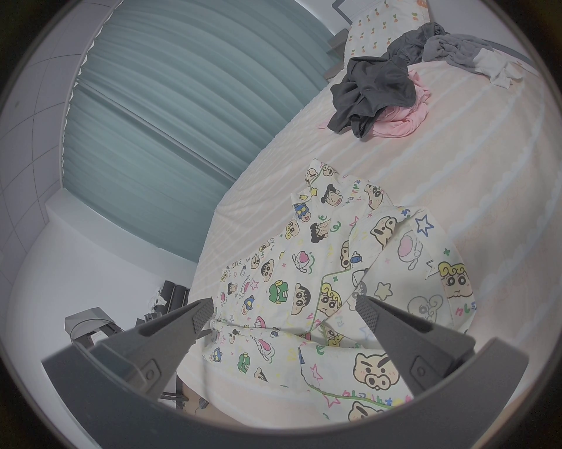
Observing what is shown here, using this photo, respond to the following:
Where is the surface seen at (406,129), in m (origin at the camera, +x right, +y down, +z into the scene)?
(0.249, -0.188, 0.213)

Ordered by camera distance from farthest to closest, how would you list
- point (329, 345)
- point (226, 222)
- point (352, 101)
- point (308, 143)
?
point (226, 222) > point (308, 143) > point (352, 101) > point (329, 345)

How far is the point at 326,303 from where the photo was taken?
0.656 ft

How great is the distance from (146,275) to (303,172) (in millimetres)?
2429

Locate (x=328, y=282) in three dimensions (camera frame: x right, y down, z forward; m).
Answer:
(0.072, 0.087, 0.213)

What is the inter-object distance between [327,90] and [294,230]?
3.143 feet

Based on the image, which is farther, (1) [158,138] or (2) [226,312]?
(1) [158,138]

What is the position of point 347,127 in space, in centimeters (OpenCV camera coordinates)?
(19.9, -28.8, 37.9)

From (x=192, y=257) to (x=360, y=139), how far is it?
2.58 m

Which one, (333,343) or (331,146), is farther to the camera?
(331,146)

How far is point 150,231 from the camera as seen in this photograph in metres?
1.70

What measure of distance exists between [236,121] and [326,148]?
113.3cm

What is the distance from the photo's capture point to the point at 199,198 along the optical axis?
1576mm

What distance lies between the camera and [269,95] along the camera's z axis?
1050 mm

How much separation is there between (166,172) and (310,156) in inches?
61.81

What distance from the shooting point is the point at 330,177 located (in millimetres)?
313

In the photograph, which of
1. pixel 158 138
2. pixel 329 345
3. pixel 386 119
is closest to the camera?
pixel 329 345

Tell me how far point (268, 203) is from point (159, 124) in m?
1.43

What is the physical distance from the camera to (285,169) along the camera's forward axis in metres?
0.58

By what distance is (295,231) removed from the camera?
0.34 meters

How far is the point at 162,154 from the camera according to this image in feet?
3.85

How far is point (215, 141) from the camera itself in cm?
123.6
